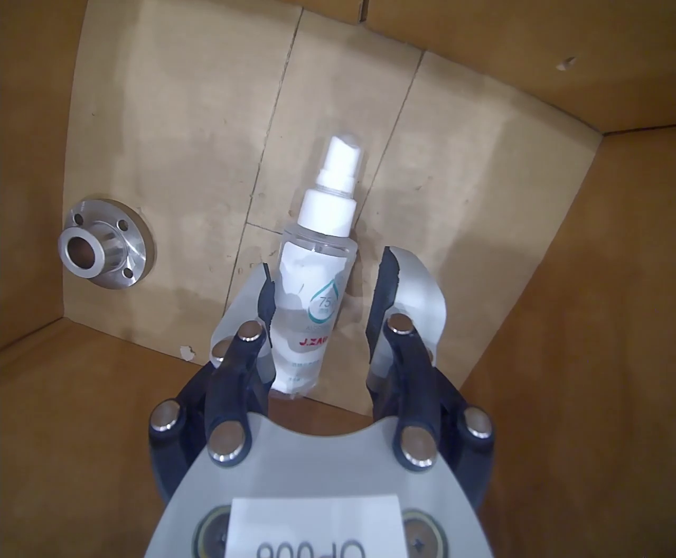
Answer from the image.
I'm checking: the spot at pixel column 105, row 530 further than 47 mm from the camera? Yes.
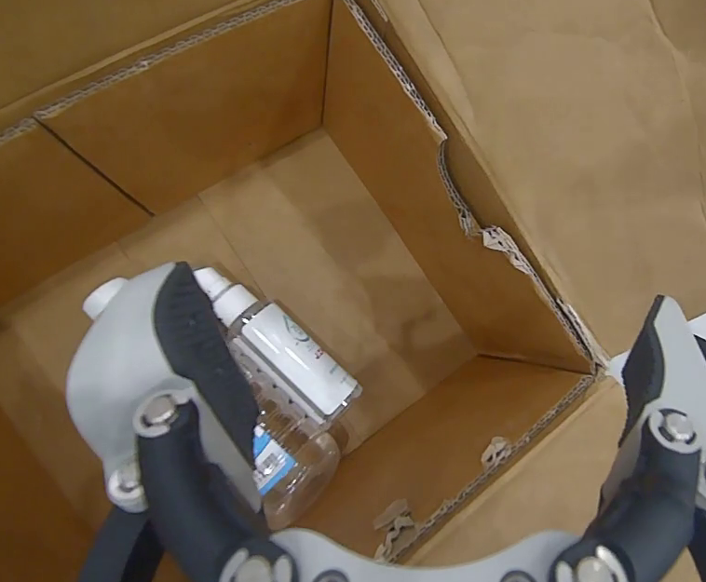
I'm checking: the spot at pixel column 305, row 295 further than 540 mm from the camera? No.
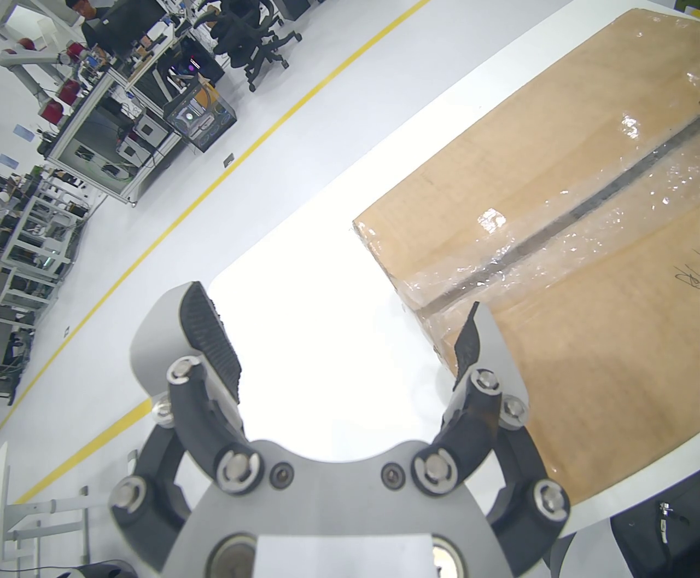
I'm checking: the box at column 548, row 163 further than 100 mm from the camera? Yes.
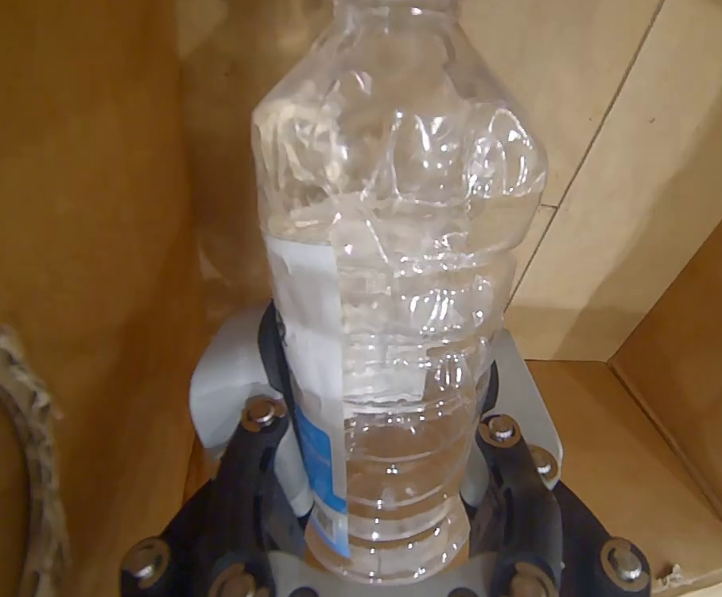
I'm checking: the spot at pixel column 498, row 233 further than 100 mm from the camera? No.
